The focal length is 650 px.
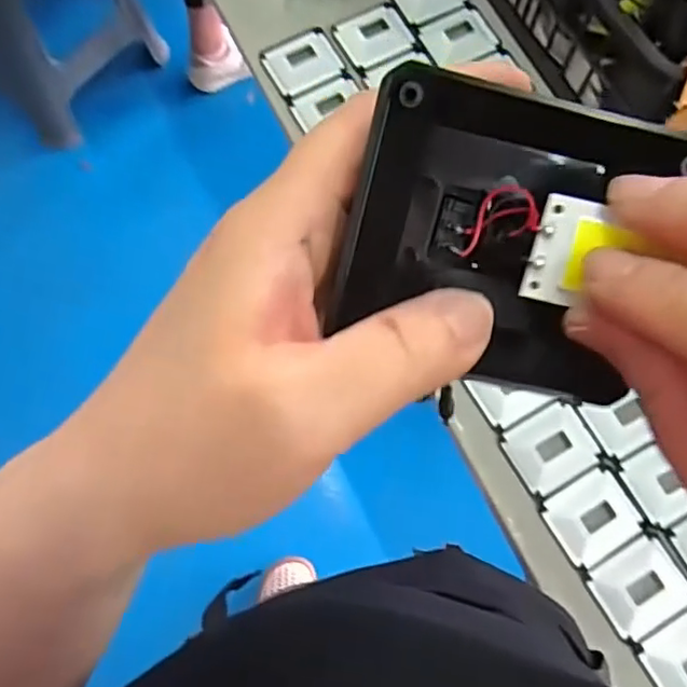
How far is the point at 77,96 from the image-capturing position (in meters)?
1.561

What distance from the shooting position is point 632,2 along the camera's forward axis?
67.1 centimetres

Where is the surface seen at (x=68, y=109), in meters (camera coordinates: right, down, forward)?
(-0.666, -0.567, 1.554)

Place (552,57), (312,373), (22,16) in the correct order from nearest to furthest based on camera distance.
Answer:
(312,373)
(552,57)
(22,16)

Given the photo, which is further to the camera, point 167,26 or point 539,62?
point 167,26

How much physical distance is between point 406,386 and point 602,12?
60.1 centimetres

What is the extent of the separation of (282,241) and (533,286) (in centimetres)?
5.9

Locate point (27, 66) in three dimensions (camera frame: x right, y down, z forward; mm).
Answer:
(-715, -627, 1449)

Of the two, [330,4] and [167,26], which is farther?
[167,26]

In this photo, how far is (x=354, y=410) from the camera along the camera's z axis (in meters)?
0.127

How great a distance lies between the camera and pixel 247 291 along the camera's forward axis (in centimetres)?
13.3

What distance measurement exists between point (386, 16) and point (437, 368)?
69.8cm

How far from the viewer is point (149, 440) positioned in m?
0.131

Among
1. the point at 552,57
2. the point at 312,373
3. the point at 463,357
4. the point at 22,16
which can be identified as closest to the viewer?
the point at 312,373

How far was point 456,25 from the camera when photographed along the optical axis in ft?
2.376

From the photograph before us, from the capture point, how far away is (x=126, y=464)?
13.2 cm

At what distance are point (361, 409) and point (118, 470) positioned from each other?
5.2cm

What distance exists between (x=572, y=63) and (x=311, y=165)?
0.656 m

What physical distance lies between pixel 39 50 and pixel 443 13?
104.2 cm

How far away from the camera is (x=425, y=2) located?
73.5 centimetres

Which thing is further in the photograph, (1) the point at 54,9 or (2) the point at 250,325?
(1) the point at 54,9

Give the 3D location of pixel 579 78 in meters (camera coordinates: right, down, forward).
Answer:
(0.251, -0.282, 0.685)

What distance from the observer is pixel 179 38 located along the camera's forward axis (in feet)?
5.493
